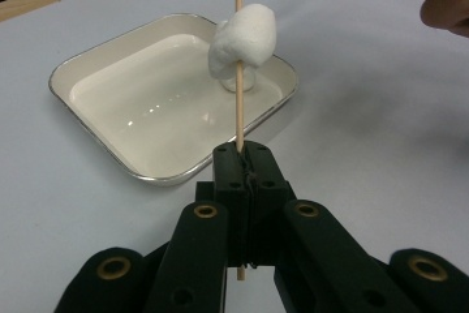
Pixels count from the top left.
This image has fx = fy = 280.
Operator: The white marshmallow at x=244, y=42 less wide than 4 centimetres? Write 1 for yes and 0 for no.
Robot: 1
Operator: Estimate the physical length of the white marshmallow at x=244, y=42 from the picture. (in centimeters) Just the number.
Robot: 3.2
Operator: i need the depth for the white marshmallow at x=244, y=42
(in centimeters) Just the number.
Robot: 11.4
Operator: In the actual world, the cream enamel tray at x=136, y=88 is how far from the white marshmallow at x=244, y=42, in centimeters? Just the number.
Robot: 14.3
